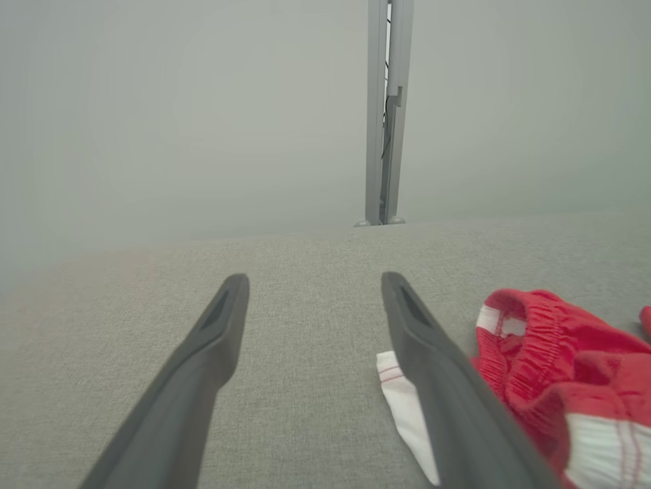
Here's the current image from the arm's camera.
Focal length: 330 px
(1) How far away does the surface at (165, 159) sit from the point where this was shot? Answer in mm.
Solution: About 657 mm from the camera.
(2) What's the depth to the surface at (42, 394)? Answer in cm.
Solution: Depth: 21.9 cm.
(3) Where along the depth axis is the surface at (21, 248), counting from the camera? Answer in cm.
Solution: The camera is 73.6 cm from the surface at (21, 248).
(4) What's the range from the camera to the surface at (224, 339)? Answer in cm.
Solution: The depth is 7.6 cm.
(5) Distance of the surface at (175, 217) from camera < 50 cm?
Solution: No.
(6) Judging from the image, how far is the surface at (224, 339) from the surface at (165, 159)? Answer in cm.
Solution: About 67.9 cm.
